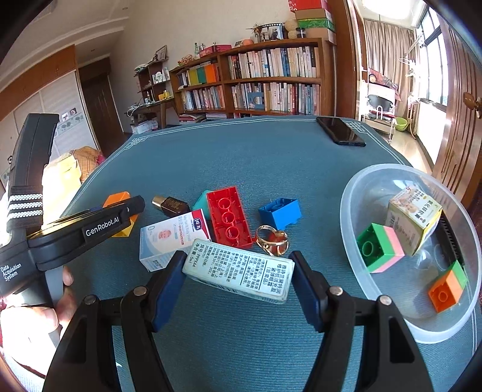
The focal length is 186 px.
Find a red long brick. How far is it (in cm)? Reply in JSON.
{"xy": [229, 218], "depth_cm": 17.9}
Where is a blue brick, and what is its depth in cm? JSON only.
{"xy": [280, 212], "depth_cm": 16.9}
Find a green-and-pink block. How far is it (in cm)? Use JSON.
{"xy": [381, 252], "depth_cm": 10.7}
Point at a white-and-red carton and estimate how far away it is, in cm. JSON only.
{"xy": [174, 238], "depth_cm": 17.1}
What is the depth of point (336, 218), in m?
0.186
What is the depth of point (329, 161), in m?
0.276
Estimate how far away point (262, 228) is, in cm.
17.0
